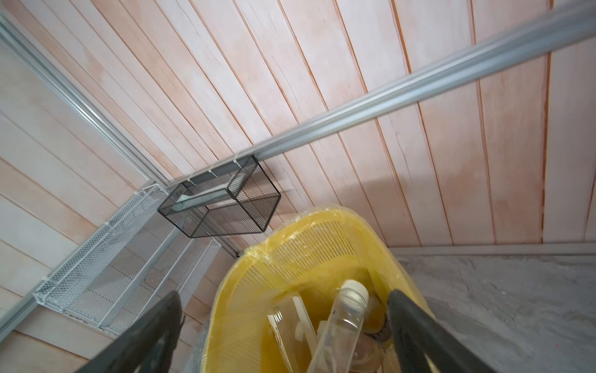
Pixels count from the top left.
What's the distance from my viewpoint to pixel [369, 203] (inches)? Approximately 20.4 in.
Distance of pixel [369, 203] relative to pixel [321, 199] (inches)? It's about 4.9 in.
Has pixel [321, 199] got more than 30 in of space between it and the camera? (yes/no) No
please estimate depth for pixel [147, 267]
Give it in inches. 25.5 in from the camera.
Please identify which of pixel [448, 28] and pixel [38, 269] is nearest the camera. Pixel [448, 28], it seems.
